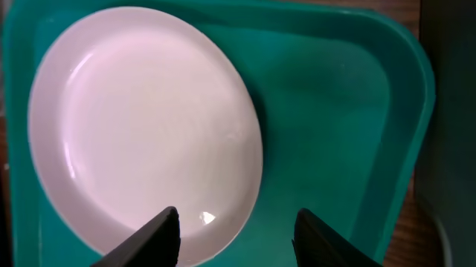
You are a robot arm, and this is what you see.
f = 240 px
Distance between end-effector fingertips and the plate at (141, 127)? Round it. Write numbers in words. twelve centimetres
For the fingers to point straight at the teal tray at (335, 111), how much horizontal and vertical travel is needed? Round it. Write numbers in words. six centimetres right; two centimetres up
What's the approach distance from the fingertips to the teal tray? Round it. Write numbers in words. seven centimetres
